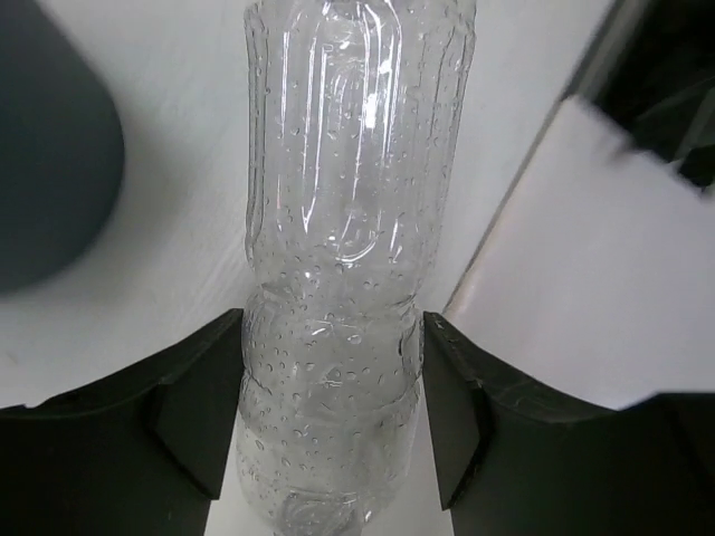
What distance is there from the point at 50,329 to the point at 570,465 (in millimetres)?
266

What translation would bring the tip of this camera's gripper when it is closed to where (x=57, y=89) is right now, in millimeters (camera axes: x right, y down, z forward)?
(-96, -80, 2)

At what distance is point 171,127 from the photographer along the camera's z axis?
24.5 centimetres

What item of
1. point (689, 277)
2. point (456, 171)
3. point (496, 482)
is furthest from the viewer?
point (689, 277)

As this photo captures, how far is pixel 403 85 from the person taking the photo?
12.1 cm

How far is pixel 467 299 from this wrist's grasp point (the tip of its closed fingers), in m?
0.148

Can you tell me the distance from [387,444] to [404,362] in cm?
2.9

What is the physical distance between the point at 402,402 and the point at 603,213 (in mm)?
220

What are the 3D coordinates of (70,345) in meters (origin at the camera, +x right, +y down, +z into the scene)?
(-0.153, 0.040, 0.240)

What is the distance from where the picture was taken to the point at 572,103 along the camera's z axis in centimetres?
28.1

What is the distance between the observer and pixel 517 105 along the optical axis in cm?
27.9

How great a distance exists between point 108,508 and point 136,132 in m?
0.224

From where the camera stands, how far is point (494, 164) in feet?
0.909

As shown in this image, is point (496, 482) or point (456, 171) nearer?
point (496, 482)

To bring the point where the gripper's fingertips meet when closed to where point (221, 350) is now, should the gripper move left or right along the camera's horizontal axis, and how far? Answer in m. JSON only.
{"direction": "left", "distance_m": 0.029}

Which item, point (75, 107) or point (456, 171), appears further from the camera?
point (456, 171)

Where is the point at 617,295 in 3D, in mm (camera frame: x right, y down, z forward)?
(179, 15, 290)

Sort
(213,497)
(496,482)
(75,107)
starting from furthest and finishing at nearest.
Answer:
(75,107) > (213,497) > (496,482)

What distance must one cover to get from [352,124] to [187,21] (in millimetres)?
183

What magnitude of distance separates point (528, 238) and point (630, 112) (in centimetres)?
11.1

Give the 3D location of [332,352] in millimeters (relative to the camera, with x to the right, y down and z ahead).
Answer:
(-5, 26, 142)

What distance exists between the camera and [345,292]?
0.461 feet

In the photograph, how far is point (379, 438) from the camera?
0.484 feet

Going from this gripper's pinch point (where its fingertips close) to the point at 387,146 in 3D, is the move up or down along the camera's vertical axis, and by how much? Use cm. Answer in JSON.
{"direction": "up", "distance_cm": 5.3}

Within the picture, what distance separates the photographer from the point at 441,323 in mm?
129

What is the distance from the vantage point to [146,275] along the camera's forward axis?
0.245m

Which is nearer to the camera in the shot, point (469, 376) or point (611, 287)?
point (469, 376)
